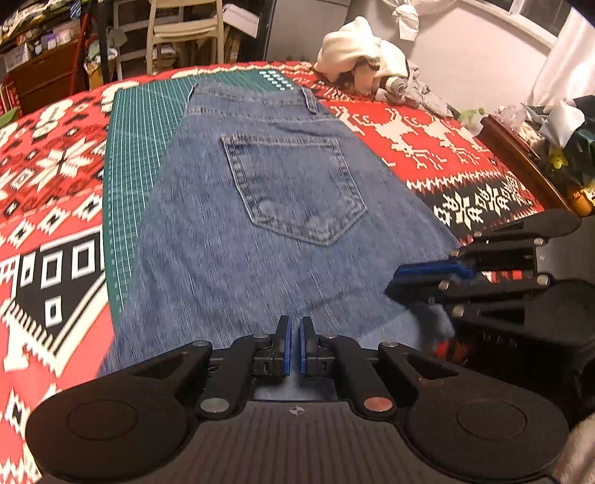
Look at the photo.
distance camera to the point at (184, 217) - 188 mm
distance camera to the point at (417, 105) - 450 mm
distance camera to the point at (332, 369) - 99 mm
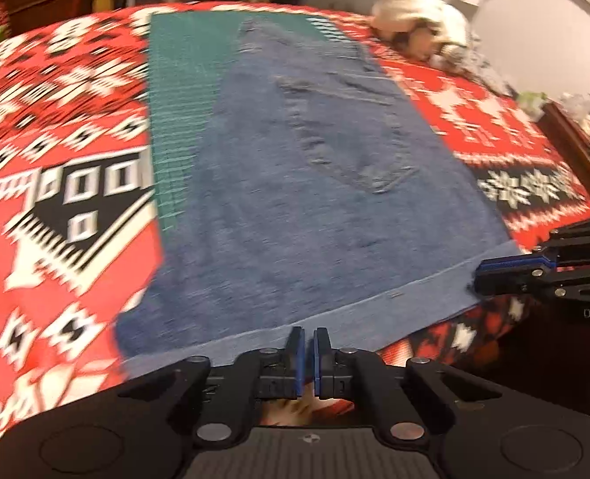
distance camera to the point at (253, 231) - 204 mm
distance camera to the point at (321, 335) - 132 mm
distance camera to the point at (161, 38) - 340 mm
